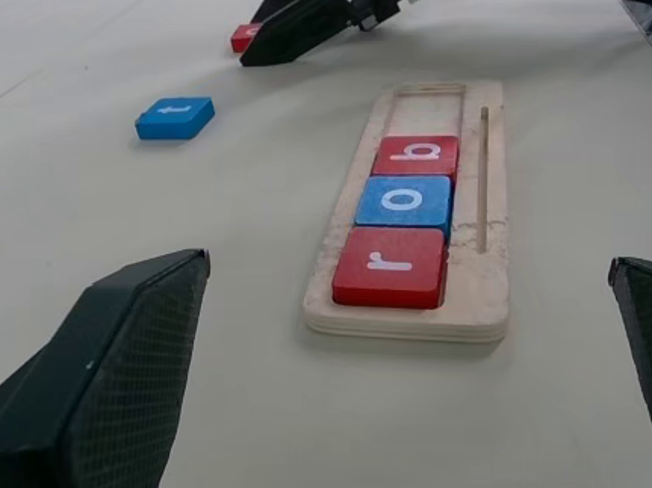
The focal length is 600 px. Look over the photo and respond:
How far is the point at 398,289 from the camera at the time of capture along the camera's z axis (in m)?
0.17

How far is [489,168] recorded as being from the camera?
217 mm

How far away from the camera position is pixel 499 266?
0.17m

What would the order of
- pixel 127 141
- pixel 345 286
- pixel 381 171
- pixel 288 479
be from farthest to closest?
1. pixel 127 141
2. pixel 381 171
3. pixel 345 286
4. pixel 288 479

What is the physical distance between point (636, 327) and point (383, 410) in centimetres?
7.2

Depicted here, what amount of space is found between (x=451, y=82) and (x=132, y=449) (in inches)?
9.79

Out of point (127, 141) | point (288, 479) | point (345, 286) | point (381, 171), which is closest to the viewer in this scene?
point (288, 479)

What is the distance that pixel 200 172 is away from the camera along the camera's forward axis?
0.850 ft

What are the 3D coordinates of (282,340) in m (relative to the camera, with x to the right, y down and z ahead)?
(-0.012, 0.028, 0.173)

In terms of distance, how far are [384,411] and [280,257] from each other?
7.4 centimetres

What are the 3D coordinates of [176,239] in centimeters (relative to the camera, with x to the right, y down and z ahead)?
(-5.4, -0.2, 22.1)

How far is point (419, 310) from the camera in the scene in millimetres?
164

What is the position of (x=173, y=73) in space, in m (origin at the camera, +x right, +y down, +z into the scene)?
(-0.091, -0.102, 0.362)

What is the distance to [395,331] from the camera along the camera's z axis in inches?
6.47

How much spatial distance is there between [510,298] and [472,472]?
0.06m

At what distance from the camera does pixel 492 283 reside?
168 millimetres

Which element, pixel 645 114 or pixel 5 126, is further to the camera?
pixel 5 126

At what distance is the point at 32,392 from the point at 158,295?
0.071 ft

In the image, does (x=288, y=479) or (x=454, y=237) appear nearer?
(x=288, y=479)

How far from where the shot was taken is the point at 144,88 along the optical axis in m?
0.35

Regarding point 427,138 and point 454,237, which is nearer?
point 454,237

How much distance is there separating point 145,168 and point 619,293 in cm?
22.0

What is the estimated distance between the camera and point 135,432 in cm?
7.3
